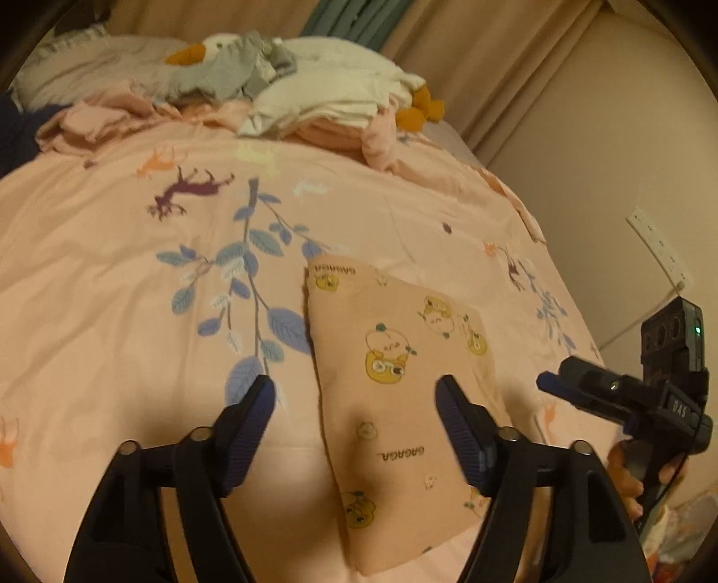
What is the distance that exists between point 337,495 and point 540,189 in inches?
60.94

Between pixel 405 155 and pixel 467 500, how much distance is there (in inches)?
23.45

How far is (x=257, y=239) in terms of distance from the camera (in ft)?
0.84

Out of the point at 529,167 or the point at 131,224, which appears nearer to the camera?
the point at 131,224

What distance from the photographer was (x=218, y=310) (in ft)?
0.63

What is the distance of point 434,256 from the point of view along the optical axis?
1.282 ft

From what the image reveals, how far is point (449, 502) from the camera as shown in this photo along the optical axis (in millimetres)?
157

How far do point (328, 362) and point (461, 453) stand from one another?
0.13 m

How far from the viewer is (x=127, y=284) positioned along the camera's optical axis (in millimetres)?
162

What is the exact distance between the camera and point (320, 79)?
0.37 meters

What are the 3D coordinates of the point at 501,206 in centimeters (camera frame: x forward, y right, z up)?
(66.9, 40.8, 28.7)

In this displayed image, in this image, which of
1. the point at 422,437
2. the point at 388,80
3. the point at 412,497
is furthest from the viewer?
the point at 388,80

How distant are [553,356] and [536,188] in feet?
3.86

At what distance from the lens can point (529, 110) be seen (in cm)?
108.2

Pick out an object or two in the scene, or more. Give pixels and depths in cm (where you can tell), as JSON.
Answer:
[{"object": "socket strip", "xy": [660, 250]}, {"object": "pink bed cover", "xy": [134, 314], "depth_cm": 15.4}]

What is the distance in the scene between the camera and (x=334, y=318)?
0.694 feet

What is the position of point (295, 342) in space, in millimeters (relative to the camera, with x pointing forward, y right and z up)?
(206, -47, -27)

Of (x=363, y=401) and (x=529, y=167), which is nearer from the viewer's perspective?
(x=363, y=401)
